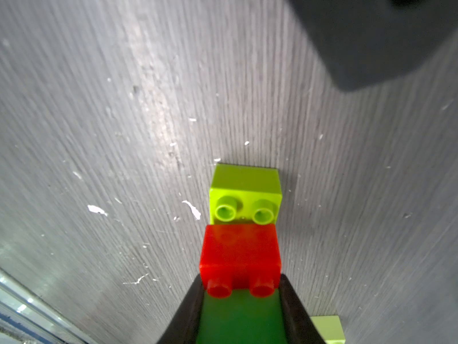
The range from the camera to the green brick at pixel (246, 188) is 8.4 cm.
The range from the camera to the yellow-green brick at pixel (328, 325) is 18.6 cm.
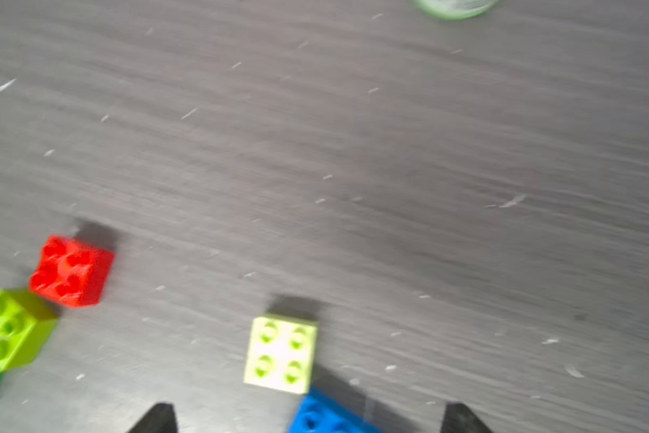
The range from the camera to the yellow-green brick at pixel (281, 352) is 18.7 cm.
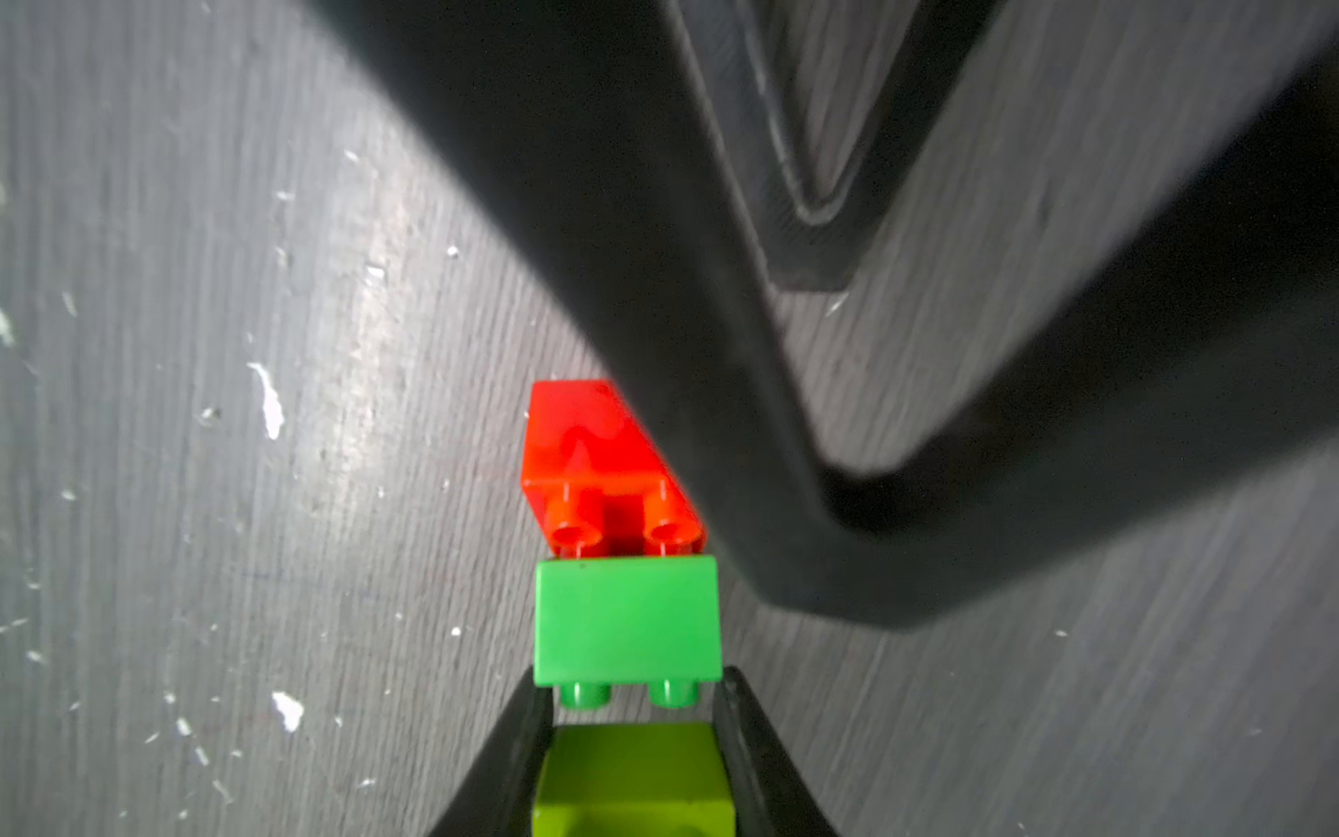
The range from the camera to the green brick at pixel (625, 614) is 7.9 cm.
